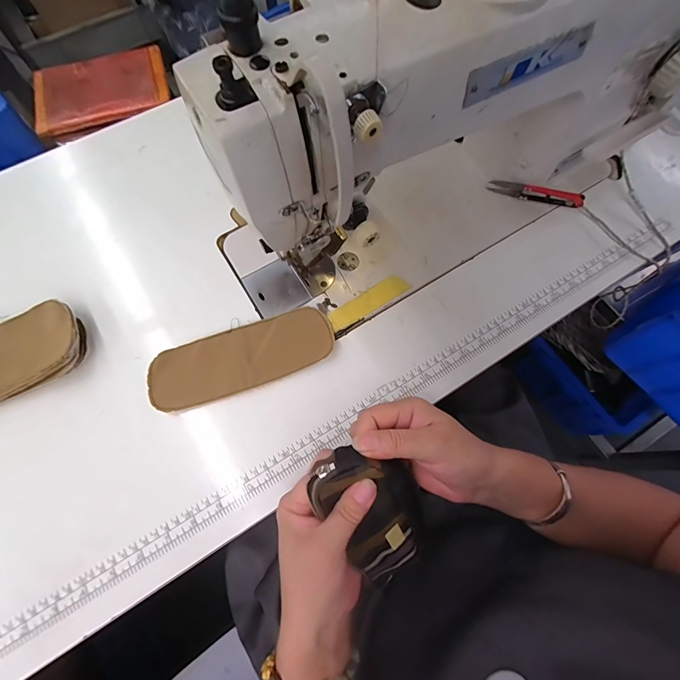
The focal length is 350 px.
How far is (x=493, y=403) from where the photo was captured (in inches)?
19.68

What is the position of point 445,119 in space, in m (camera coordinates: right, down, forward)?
(0.074, -0.155, 0.249)

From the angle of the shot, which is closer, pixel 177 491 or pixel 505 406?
pixel 177 491

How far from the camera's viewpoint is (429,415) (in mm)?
282

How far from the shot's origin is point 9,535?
1.048 feet

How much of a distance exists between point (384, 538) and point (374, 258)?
28.6 cm

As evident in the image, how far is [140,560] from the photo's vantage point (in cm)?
31.3

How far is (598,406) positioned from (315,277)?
0.71m

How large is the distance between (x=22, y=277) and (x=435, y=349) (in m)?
0.47

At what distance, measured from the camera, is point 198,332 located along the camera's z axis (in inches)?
15.11

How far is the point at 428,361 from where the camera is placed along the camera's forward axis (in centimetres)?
36.9

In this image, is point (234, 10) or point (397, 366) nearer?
point (234, 10)

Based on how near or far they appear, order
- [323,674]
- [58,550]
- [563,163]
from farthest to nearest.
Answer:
[563,163], [58,550], [323,674]

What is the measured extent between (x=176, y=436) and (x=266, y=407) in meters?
0.09

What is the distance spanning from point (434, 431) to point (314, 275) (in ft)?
0.73

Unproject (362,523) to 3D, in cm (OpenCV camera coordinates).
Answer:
(1.8, 14.1, 26.9)

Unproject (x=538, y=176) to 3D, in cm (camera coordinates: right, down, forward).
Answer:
(23.1, -19.0, 40.9)

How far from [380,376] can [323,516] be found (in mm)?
147

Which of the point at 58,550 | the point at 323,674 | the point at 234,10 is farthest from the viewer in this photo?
the point at 58,550

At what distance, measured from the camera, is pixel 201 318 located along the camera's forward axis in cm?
39.2

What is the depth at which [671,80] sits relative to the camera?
31.5 centimetres

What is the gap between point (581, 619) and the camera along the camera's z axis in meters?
0.22

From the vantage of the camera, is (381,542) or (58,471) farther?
(58,471)
